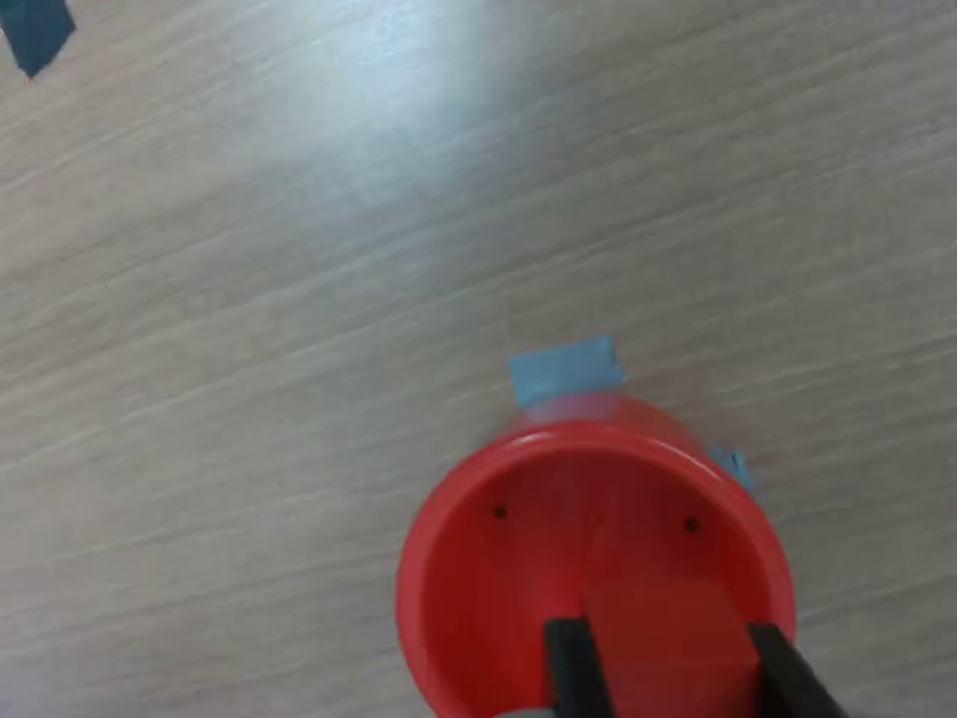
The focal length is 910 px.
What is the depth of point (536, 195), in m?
0.276
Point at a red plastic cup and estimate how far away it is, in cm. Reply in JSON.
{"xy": [595, 489], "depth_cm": 28.5}
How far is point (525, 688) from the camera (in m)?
0.258
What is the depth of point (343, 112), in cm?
28.0
